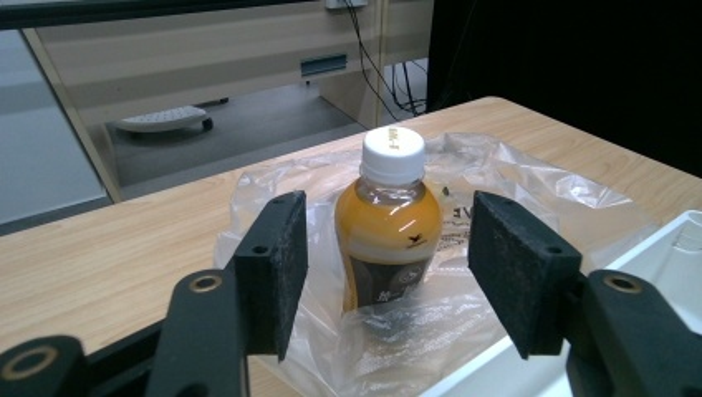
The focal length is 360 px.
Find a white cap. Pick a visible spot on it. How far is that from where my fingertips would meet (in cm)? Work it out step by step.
Where the fingertips would meet: pixel (382, 222), depth ≈ 11.4 cm
White cap: pixel (393, 144), depth ≈ 16.8 cm
Ahead = object depth - fingertip depth = 16.8 - 11.4 = 5.4 cm
Right of the fingertips ≈ 1.0 cm
Down from the fingertips ≈ -3.3 cm
Total distance = sqrt(ahead^2 + right^2 + down^2) = sqrt(5.4^2 + 1.0^2 + (-3.3)^2) = 6.4 cm
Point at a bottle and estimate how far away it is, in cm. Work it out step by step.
Position in the image: (386, 210)
Opposite edges: (334, 222), (438, 212)
Apparent size = sqrt((438 - 334)^2 + (222 - 212)^2) = 104 px
Physical size ≈ 5.4 cm
Depth = focal length * physical size / apparent size = 360 * 5.4 / 104 = 18.7 cm
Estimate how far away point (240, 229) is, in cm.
23.6
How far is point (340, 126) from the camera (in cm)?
186.2
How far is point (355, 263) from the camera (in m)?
0.19
